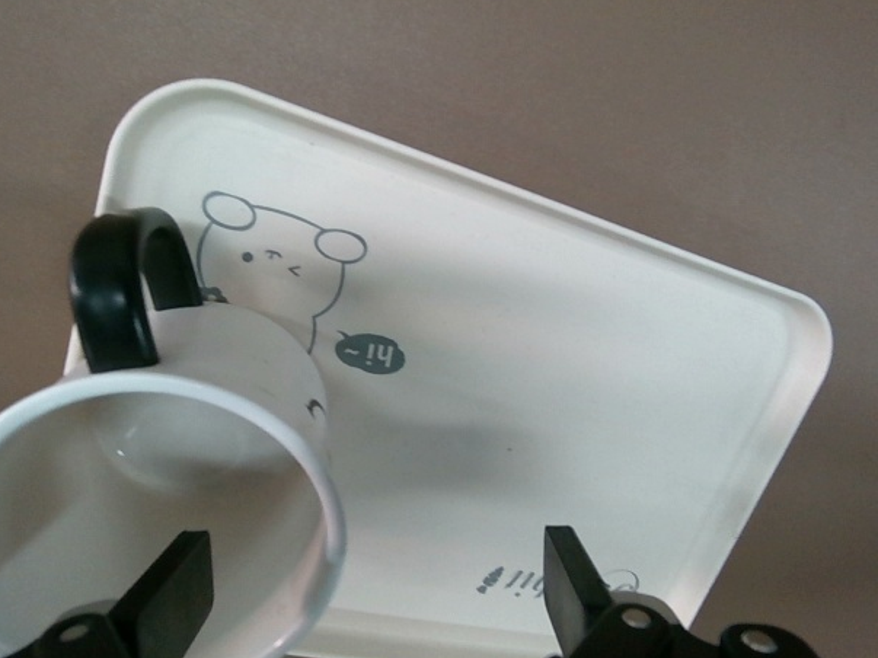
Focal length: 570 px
Q1. is the cream tray at x=558, y=382 left of the jaws
Write 1 for yes and 0 for no.
A1. 0

Q2. is the black loop handle at x=120, y=286 left of the jaws
Write 1 for yes and 0 for no.
A2. 1

Q3. is the cup at x=143, y=497 left of the jaws
Write 1 for yes and 0 for no.
A3. 1

Q4. What's the distance from my viewpoint to the cup at x=143, y=497? I need it in inches.
A4. ~8.4 inches

